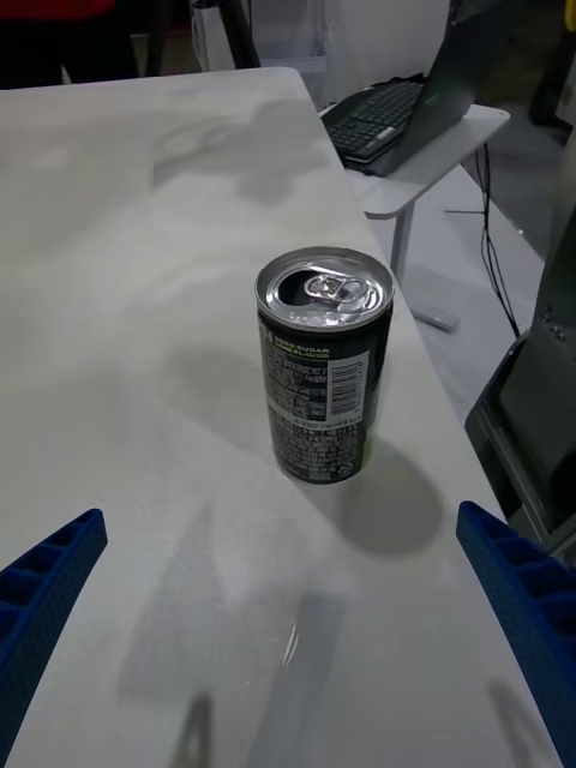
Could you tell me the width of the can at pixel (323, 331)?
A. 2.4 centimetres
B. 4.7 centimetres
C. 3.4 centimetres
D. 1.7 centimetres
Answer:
B. 4.7 centimetres
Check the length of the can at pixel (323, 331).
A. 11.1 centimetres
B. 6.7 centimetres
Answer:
A. 11.1 centimetres
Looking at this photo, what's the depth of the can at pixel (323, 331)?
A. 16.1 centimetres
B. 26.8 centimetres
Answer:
A. 16.1 centimetres
